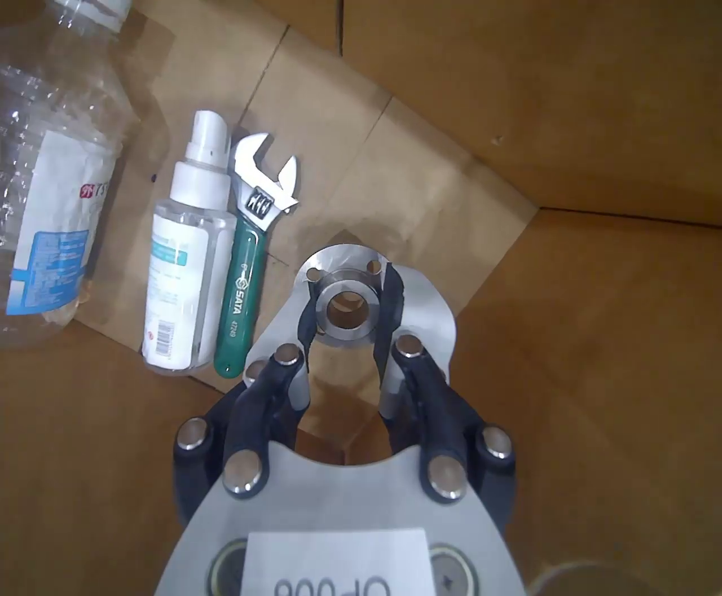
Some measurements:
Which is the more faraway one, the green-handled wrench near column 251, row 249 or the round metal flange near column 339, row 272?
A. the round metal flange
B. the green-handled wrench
B. the green-handled wrench
